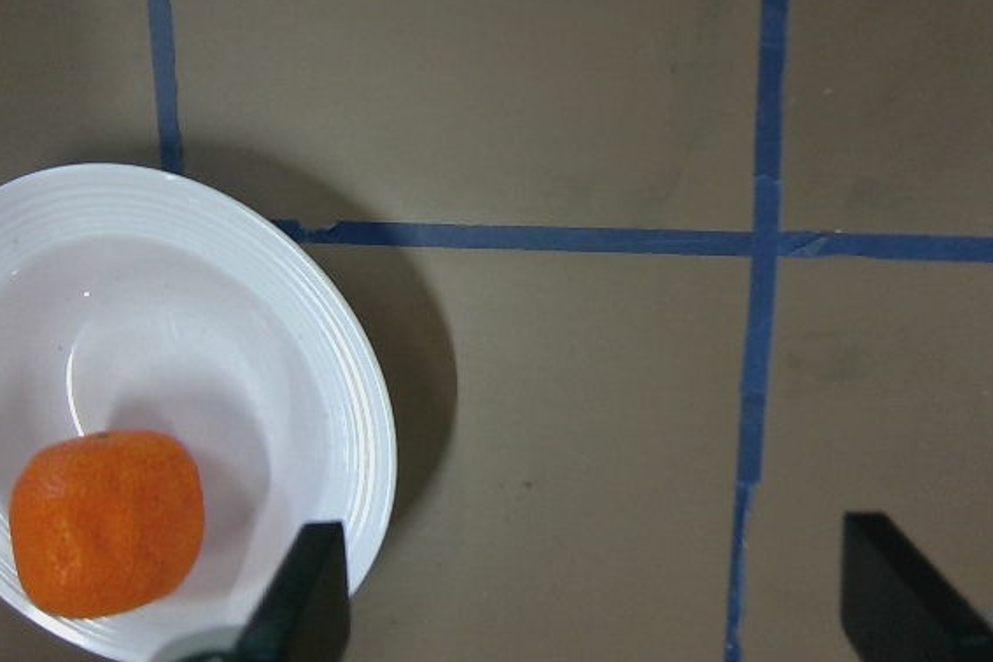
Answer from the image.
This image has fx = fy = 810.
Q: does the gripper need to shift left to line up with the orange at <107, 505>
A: Yes.
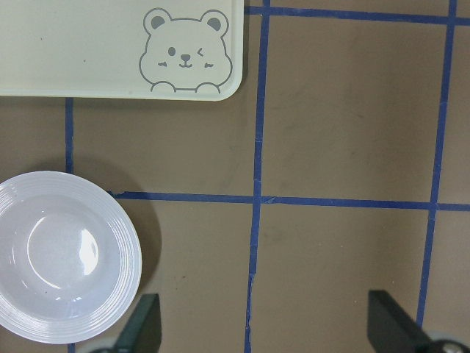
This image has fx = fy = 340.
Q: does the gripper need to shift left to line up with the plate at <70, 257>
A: Yes.
